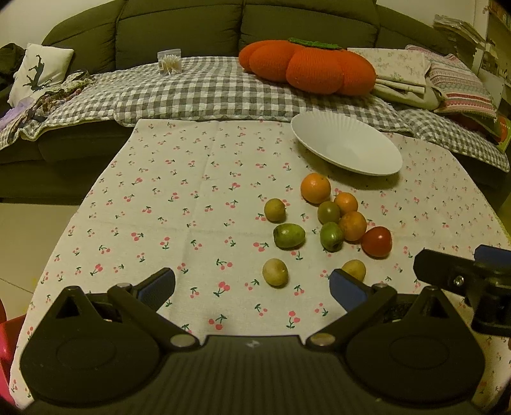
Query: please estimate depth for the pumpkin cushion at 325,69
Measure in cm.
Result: About 41.6 centimetres from the camera.
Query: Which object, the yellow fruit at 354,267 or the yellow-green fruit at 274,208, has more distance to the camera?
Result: The yellow-green fruit is the more distant one.
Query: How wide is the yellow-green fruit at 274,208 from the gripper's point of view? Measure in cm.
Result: Roughly 2.5 centimetres.
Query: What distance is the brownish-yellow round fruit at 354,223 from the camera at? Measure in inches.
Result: Around 10.0 inches.
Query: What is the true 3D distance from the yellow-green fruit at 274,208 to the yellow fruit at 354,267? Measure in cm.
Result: The distance is about 11.3 centimetres.
